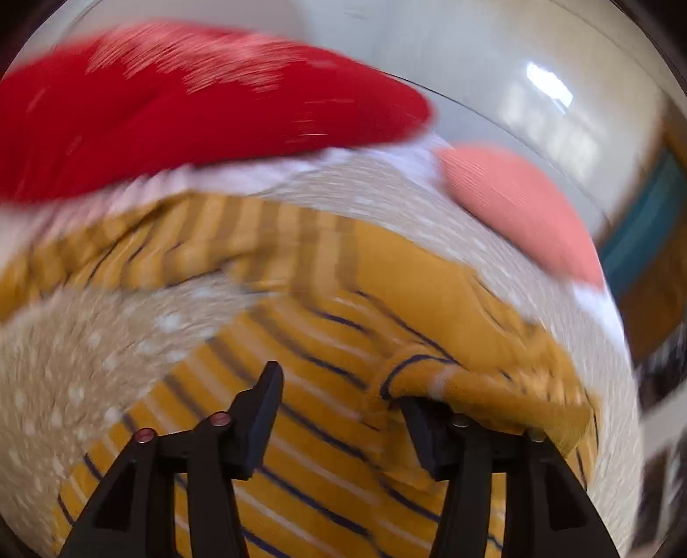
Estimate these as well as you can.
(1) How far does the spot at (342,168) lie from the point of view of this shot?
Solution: About 427 millimetres.
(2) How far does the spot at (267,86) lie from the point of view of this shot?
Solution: About 289 millimetres.
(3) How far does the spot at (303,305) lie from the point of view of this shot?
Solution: About 220 millimetres.
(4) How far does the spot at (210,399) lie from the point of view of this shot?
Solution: About 146 millimetres.
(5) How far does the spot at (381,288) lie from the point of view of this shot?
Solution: About 254 millimetres.
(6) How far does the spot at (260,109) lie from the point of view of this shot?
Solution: About 303 millimetres.
